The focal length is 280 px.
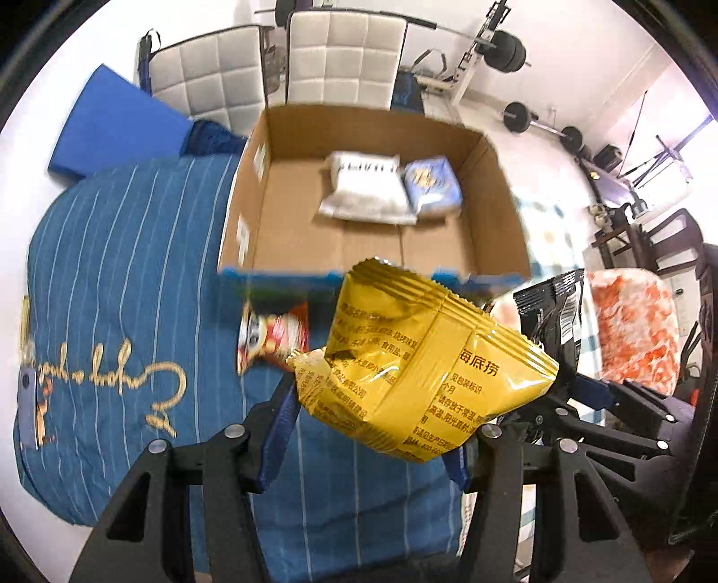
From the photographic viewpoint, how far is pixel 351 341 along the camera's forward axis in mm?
89

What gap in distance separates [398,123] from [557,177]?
2.10 meters

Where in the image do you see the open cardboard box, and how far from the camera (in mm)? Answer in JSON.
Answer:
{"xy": [251, 189], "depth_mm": 307}

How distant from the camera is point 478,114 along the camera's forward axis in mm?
1626

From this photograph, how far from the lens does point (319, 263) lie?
0.35 meters

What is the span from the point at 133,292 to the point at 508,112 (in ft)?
8.12

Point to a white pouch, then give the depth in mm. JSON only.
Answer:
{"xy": [363, 189], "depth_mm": 346}

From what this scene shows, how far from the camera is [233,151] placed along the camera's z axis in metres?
0.67

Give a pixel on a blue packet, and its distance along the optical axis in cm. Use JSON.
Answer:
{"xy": [433, 184], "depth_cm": 36.4}

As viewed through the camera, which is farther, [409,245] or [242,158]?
[409,245]

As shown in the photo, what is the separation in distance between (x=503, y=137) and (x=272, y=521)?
2.35 m

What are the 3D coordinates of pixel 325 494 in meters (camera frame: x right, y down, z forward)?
(-0.043, 0.234, 0.280)

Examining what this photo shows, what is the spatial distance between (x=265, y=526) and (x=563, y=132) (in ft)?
10.50

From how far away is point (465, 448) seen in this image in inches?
2.98

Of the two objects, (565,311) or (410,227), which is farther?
(410,227)

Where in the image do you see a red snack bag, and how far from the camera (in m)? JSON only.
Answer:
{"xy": [273, 337], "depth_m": 0.310}

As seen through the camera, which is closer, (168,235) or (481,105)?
(168,235)

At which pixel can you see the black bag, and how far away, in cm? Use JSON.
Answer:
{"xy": [552, 309], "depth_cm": 17.3}

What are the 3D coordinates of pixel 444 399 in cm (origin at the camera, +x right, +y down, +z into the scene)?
(2.5, 2.9, 7.7)

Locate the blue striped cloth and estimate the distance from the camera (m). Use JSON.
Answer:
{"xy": [134, 268], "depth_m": 0.306}

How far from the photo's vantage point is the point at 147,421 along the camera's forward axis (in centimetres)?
26.1

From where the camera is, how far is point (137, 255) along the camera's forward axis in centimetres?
31.1

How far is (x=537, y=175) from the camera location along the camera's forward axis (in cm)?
155.0
